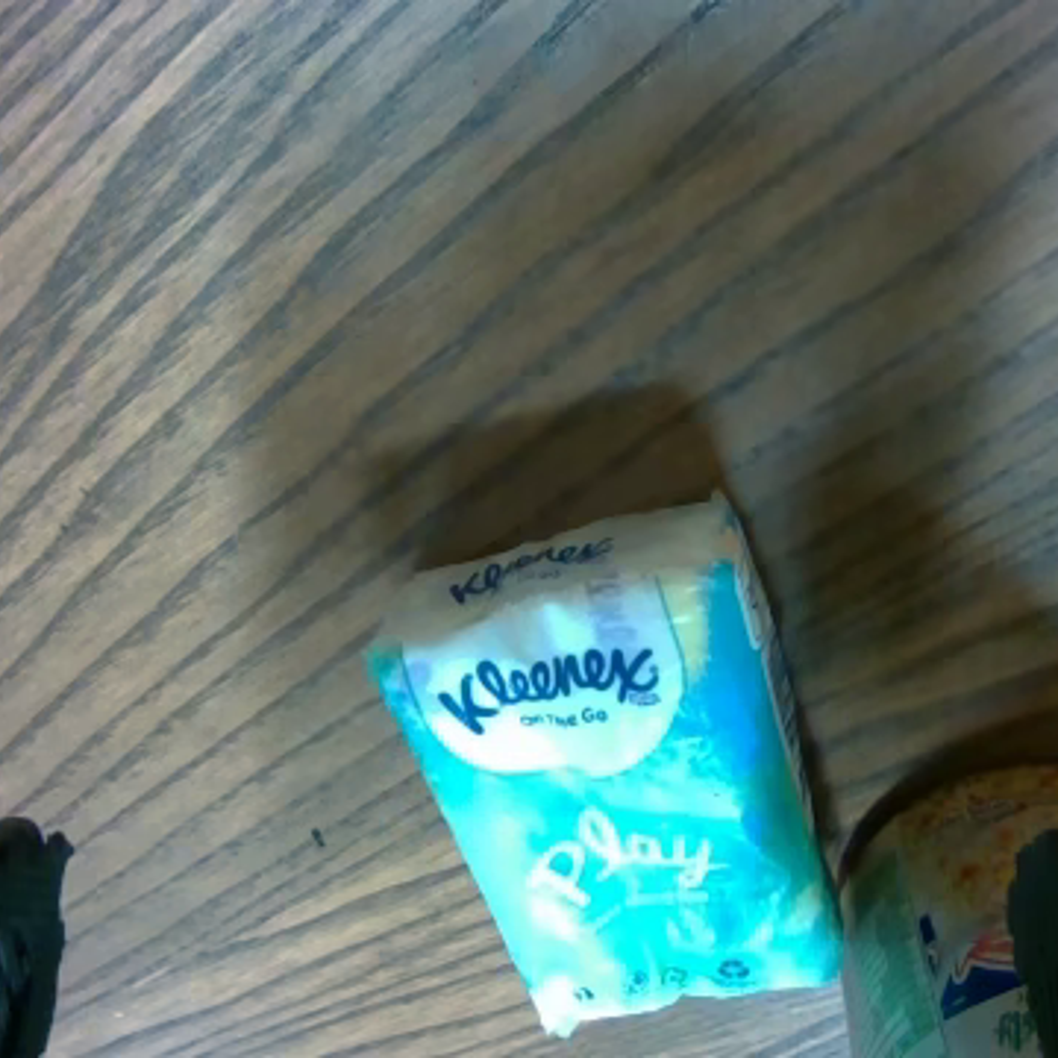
Could you estimate how far the Kleenex pack at (577, 659) is from the camera?
It's roughly 0.124 meters from the lens.
How wide do my fingers need to spread to hold the Kleenex pack at (577, 659)?
0.050 meters, roughly.
